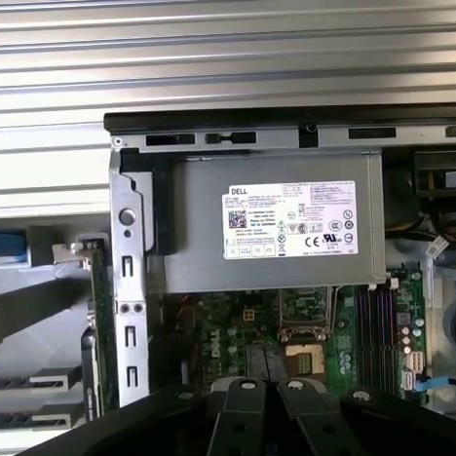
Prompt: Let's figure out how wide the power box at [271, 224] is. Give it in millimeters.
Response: Width-wise, the power box at [271, 224] comes in at 77 millimeters.

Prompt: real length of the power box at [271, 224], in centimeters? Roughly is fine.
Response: The estimated length of the power box at [271, 224] is 12 centimeters.

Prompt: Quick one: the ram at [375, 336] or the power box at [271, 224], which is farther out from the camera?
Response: Between the ram at [375, 336] and the power box at [271, 224], the one that lies farther from the camera is the ram.

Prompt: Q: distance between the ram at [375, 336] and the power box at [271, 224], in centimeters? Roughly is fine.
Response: The power box at [271, 224] lies at a distance from the ram at [375, 336] of about 21 centimeters.

